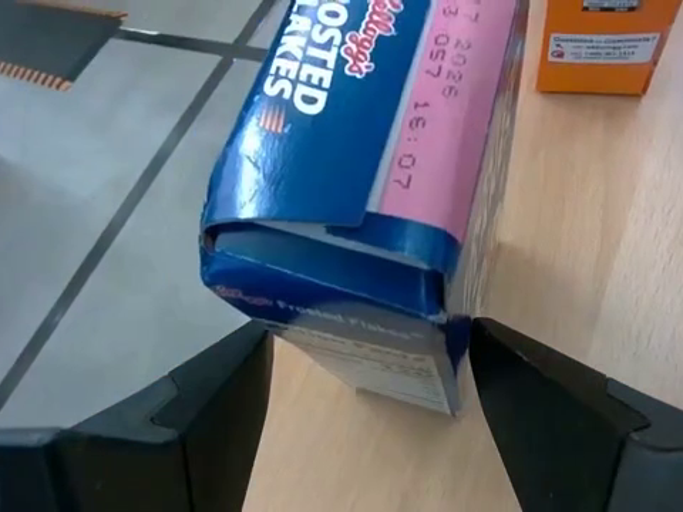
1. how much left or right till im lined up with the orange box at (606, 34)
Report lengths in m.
0.09 to the right
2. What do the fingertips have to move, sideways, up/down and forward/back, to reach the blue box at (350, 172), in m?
0.01 to the left, 0.05 up, 0.04 back
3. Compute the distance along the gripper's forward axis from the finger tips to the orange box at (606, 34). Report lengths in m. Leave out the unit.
0.09
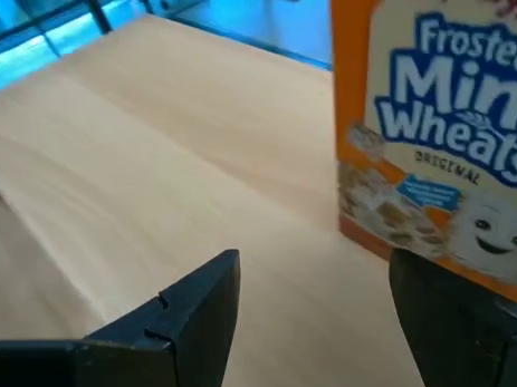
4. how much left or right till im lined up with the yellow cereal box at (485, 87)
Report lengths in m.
0.03 to the right
